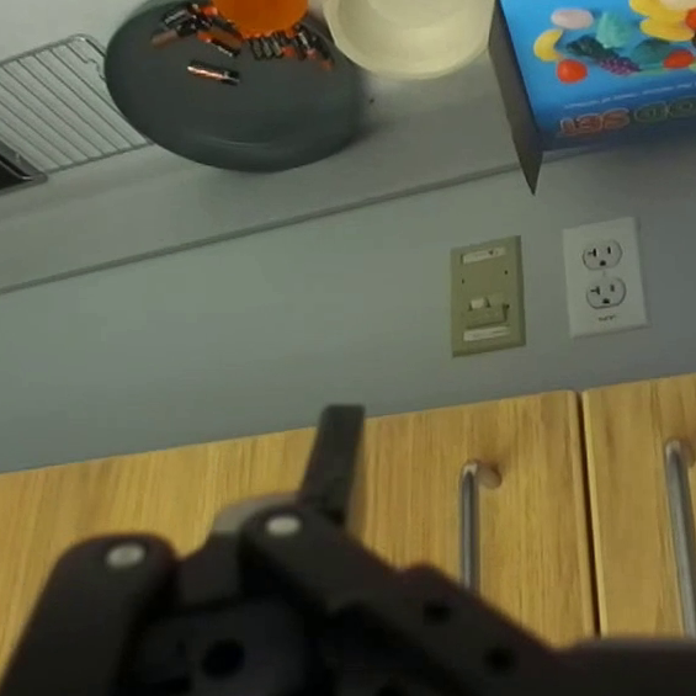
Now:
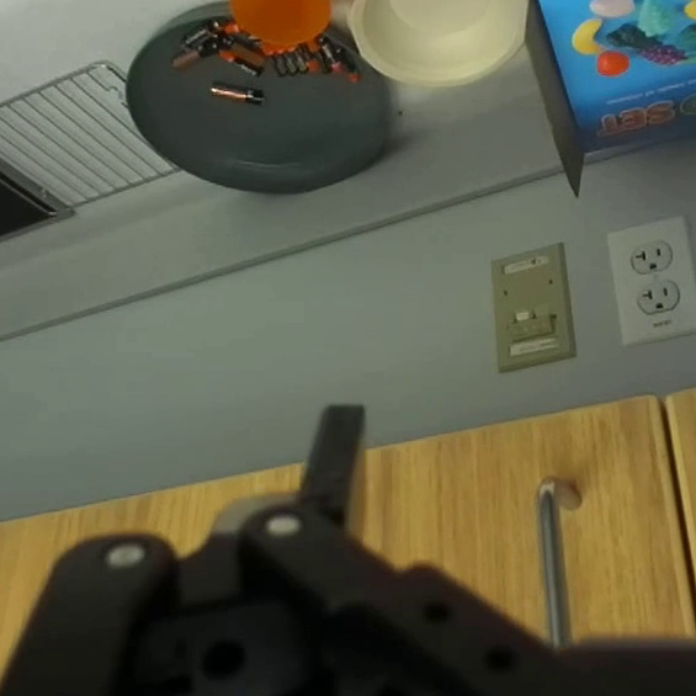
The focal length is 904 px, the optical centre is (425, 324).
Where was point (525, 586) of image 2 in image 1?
[446, 557]
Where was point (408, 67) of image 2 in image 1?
[380, 58]
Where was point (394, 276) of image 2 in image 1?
[358, 259]
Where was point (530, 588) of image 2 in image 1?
[450, 558]
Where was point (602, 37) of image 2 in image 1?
[562, 46]
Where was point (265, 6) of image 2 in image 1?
out of view
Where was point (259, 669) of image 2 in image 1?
on the gripper
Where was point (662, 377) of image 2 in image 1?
[604, 369]
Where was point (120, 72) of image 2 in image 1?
[99, 45]
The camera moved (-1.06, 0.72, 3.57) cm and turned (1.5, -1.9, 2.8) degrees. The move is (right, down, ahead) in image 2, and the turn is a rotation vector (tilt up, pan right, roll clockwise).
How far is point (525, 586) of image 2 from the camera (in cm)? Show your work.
Match in image 1: (446, 557)
Lens distortion: small
Corrected for the turn = (446, 557) rotated by (-1.5, 1.9, -2.8) degrees = (488, 581)
Disparity in x = 488 - 525 = -37 px
Pixels from centre = 488 - 425 = 63 px
Depth = (focal length * move right - pixels from centre * move ahead) / disparity = (904 * (-1.06) - 63 * 3.57) / (-37) = (-958.24 - 224.91) / (-37) = -1183.15 / (-37) = 32.0 cm
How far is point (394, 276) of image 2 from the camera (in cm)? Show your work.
Match in image 1: (358, 259)
Lens distortion: small
Corrected for the turn = (358, 259) rotated by (-1.5, 1.9, -2.8) degrees = (386, 285)
Disparity in y = 285 - 276 = 9 px, too small to triangulate
Depth ~ 89.7 cm
